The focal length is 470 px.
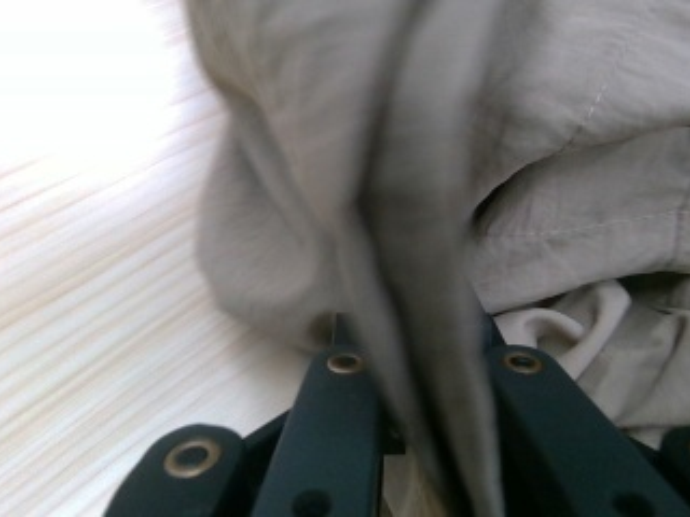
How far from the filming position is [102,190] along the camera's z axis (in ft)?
0.539

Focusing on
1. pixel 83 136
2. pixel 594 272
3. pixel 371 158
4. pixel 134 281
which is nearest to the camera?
pixel 371 158

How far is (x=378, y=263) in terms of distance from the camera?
96 mm

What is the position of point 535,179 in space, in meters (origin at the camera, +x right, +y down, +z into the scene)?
(0.053, -0.022, 0.128)

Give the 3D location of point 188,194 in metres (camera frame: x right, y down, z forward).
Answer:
(-0.055, -0.022, 0.168)

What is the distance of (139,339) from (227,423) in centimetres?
3.6

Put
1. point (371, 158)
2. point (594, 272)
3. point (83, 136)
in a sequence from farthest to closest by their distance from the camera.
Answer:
point (83, 136) > point (594, 272) > point (371, 158)

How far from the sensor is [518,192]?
0.128 metres

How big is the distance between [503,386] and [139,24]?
0.758 feet

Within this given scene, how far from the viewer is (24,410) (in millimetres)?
123

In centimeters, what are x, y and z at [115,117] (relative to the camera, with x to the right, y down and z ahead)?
(-8.9, -5.5, 18.4)

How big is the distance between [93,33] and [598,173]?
0.215 metres

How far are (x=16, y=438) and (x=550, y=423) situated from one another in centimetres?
12.7

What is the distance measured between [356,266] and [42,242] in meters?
0.112

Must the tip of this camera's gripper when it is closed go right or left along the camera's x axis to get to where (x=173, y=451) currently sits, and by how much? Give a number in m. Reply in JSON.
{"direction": "left", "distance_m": 0.034}

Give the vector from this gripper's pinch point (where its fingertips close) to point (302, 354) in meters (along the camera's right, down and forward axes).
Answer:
(-0.025, 0.018, 0.013)

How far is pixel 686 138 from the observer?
12.4cm

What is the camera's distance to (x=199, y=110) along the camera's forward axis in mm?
192

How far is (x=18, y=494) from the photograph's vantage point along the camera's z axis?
0.371 feet

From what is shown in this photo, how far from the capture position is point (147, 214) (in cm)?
16.1

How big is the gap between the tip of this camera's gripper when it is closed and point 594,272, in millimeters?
55

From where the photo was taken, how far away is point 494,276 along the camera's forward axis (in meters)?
0.123

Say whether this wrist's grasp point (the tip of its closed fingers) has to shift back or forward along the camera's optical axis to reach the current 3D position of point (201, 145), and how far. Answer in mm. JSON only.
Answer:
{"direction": "forward", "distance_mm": 68}

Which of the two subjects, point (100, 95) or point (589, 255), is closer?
point (589, 255)

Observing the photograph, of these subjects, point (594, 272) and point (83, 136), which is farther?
point (83, 136)

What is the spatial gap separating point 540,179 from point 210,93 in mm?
139

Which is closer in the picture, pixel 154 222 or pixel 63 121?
pixel 154 222
